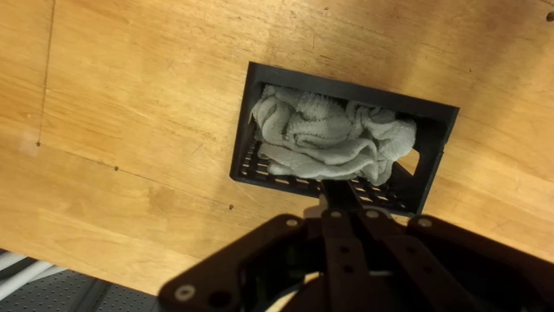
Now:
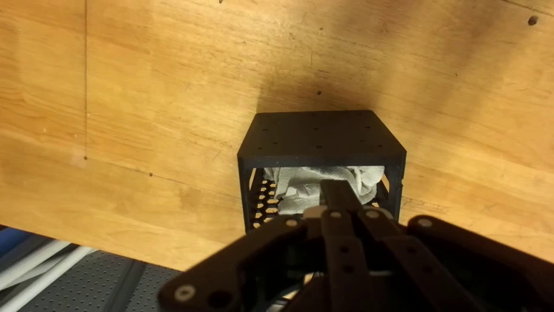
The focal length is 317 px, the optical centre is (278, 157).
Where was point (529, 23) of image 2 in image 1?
[548, 19]
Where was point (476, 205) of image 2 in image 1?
[487, 222]
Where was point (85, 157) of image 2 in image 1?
[37, 143]
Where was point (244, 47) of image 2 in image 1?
[238, 23]
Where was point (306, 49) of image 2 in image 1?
[308, 31]
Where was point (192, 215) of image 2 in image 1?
[162, 221]
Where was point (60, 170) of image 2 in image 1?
[5, 158]
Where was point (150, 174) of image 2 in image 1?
[116, 168]
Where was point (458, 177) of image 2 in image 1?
[469, 188]
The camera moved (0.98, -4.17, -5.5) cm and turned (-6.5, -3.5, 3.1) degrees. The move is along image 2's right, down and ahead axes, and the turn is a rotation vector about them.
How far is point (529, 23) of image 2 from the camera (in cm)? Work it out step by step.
Same point in image 1: (548, 19)
Lens distortion: small
Corrected for the turn = (548, 19) rotated by (6.5, 3.5, -3.1) degrees = (593, -53)
Disparity in y = -53 − 23 = -76 px
Pixels from centre = -53 − 157 = -210 px
Depth = (focal length × move down − pixels from centre × move ahead) / disparity = (317 × (-4.17) − (-210) × (-5.5)) / (-76) = (-1321.89 − 1155) / (-76) = -2476.89 / (-76) = 32.6 cm
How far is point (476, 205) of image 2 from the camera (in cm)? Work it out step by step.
Same point in image 1: (487, 222)
Lens distortion: small
Corrected for the turn = (487, 222) rotated by (6.5, 3.5, -3.1) degrees = (515, 175)
Disparity in x = 515 − 476 = 39 px
Pixels from centre = 515 − 278 = 237 px
Depth = (focal length × move right − pixels from centre × move ahead) / disparity = (317 × 0.98 − 237 × (-5.5)) / 39 = (310.66 − (-1303.5)) / 39 = 1614.16 / 39 = 41.4 cm
